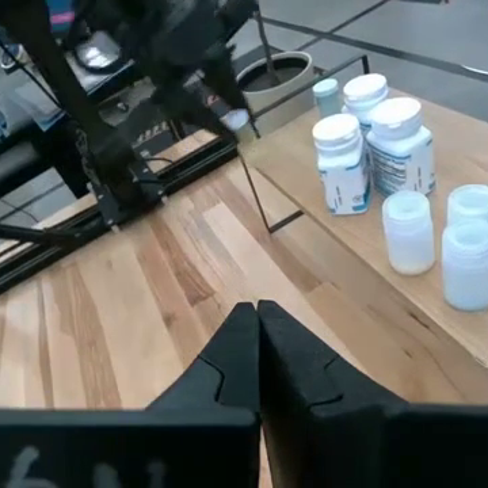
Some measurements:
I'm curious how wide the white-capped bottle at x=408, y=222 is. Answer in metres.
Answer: 0.034 metres.
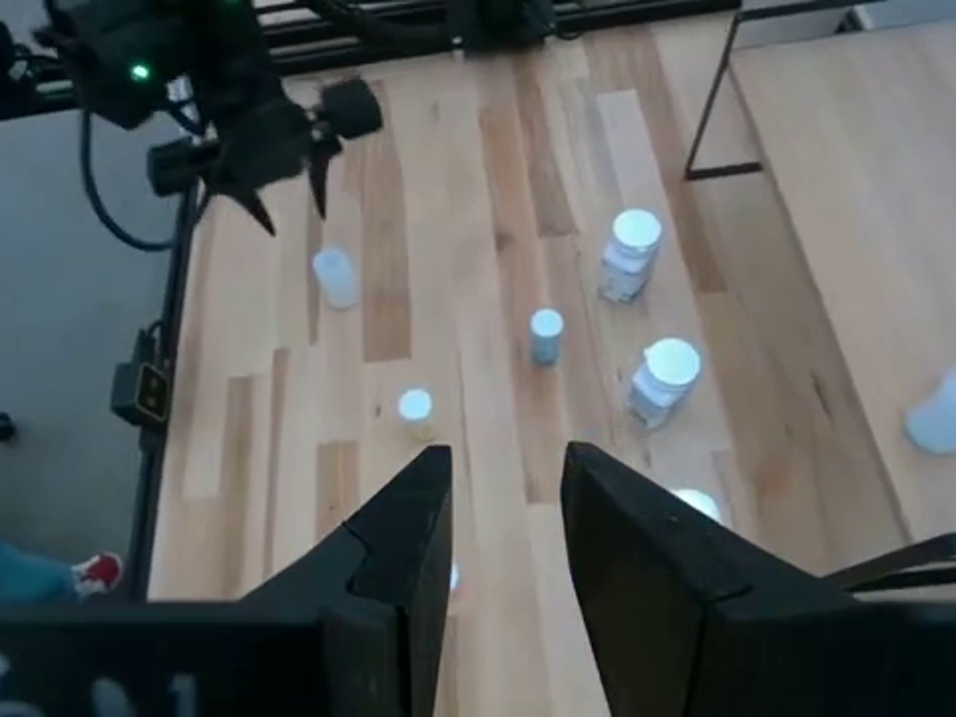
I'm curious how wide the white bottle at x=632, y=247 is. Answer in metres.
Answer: 0.042 metres.
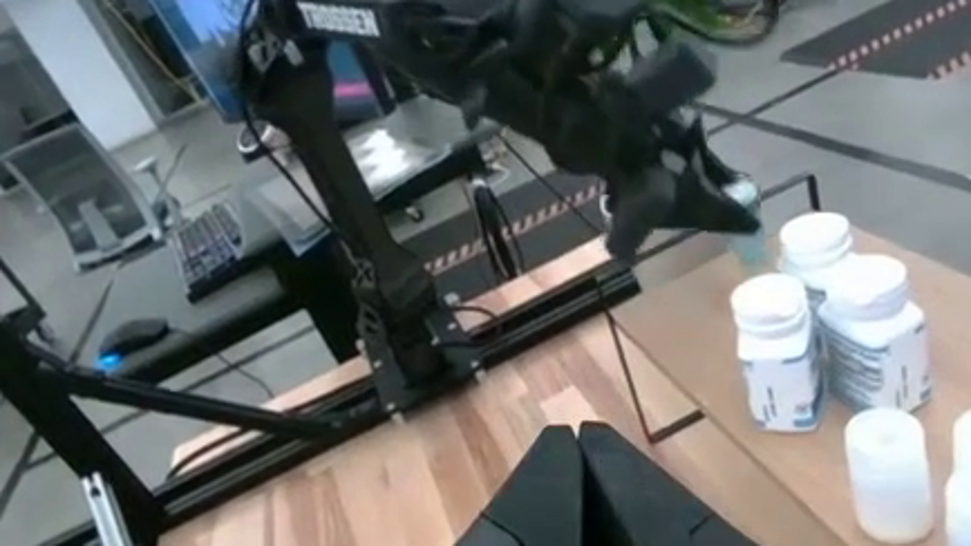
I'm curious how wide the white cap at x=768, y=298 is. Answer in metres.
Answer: 0.039 metres.
